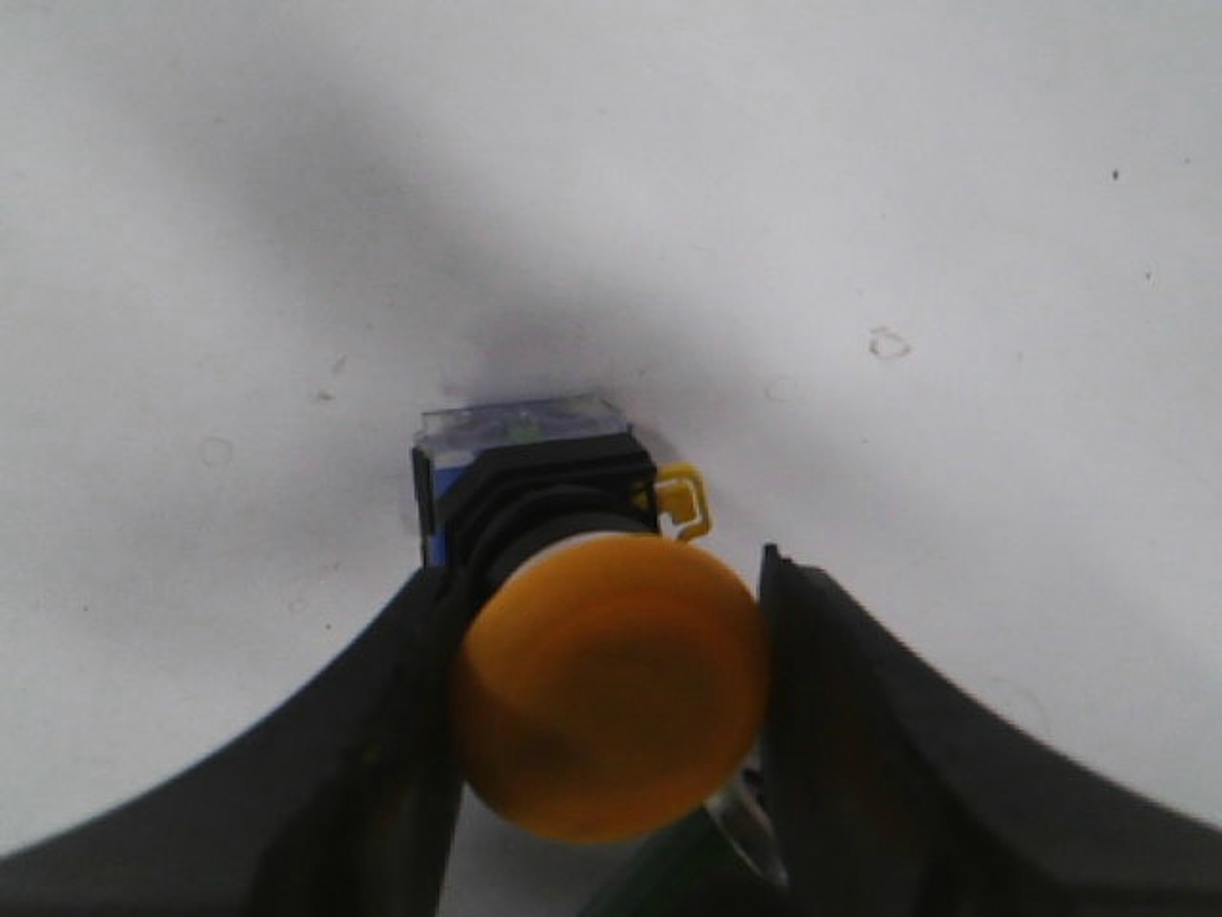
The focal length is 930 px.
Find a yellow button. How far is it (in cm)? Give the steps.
Pixel: (608, 686)
Edges: (451, 688), (766, 688)
Span in pixels = 766 - 451 = 315 px
True span ≈ 3.7 cm
Distance = focal length * true span / span in pixels = 930 * 3.7 / 315 = 10.9 cm
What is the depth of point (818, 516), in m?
0.194
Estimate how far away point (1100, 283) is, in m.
0.192
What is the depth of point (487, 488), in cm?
14.1
